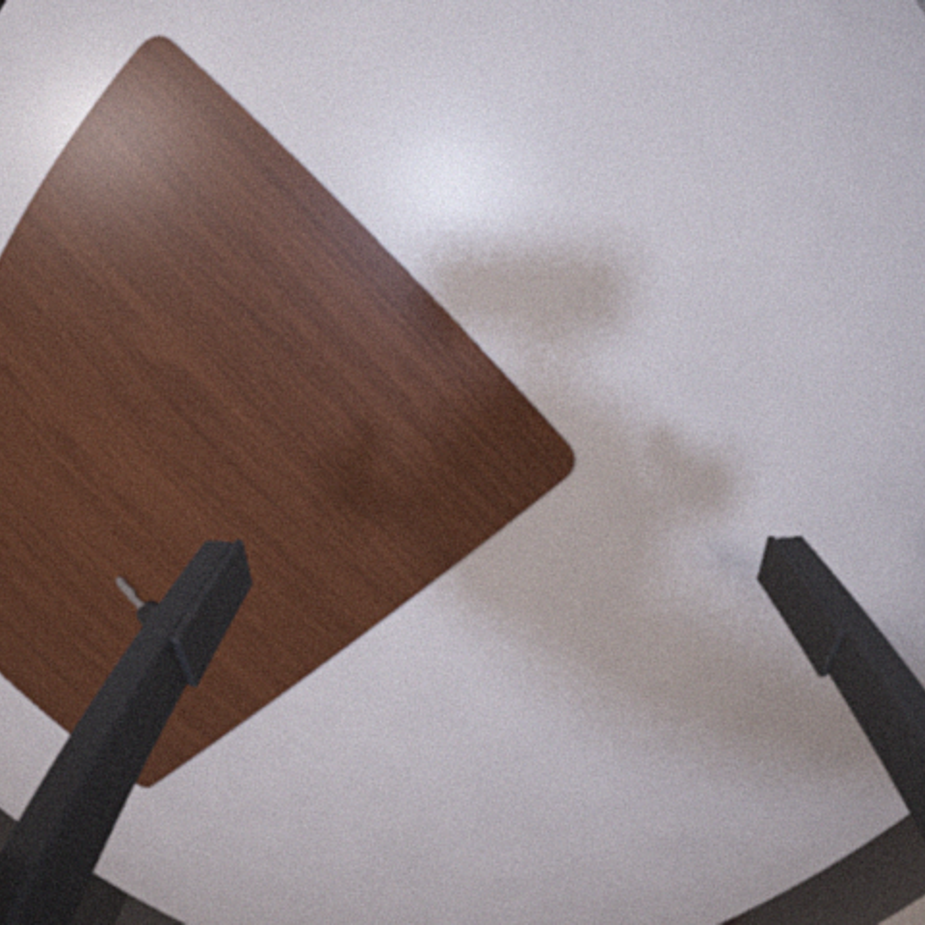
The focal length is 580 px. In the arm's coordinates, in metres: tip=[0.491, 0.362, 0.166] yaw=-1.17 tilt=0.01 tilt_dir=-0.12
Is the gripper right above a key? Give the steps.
Key: at (137, 600)
Going straight down, the gripper lands at: (492, 374)
Error right in the picture ~ -0.192 m
Error up in the picture ~ -0.116 m
Picture right, in the arm's axes = (cos(yaw), sin(yaw)) = (cos(-1.17), sin(-1.17)) = (0.390, -0.921)
Picture up, in the arm's axes = (-sin(yaw), cos(yaw)) = (0.921, 0.390)
Move = error right * picture right + error up * picture up = -0.192 * (0.390, -0.921) + (-0.116) * (0.921, 0.390) = (-0.182, 0.132) m
Goal = tip + move = (0.491, 0.362) + (-0.182, 0.132) = (0.309, 0.494) m
Length of the move = sqrt((-0.182)**2 + 0.132**2) = 0.225 m
Lined up (within 0.02 m)? 0.225 >= 0.02, so no
